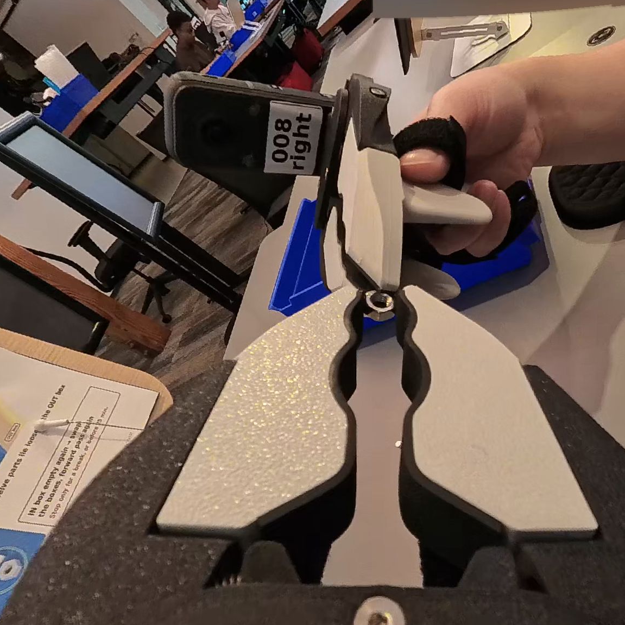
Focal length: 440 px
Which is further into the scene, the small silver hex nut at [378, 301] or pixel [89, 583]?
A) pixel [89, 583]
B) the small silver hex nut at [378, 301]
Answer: B) the small silver hex nut at [378, 301]
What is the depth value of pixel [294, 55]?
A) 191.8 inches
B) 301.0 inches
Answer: A) 191.8 inches
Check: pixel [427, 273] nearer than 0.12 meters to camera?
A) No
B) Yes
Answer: A) No
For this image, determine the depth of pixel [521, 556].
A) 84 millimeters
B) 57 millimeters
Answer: B) 57 millimeters
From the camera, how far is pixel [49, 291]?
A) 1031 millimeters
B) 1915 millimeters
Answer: A) 1031 millimeters
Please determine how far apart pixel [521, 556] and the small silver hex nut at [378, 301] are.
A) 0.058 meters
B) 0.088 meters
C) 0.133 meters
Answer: B) 0.088 meters
